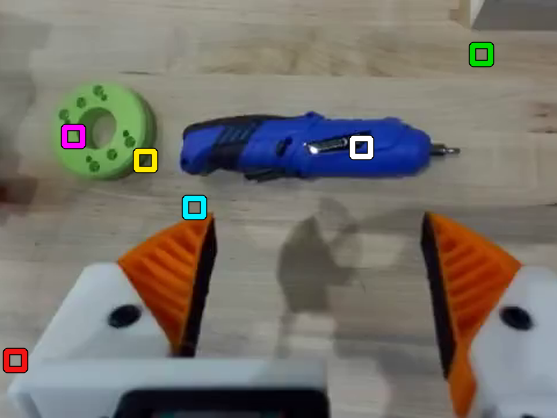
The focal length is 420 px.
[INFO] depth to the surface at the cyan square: 15.2 in
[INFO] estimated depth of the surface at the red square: 16.0 in
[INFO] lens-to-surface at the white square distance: 12.6 in
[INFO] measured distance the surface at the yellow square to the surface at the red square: 8.5 in
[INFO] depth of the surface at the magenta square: 15.3 in
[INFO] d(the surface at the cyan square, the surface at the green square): 11.1 in
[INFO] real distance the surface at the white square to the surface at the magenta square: 10.0 in
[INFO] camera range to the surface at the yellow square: 15.7 in
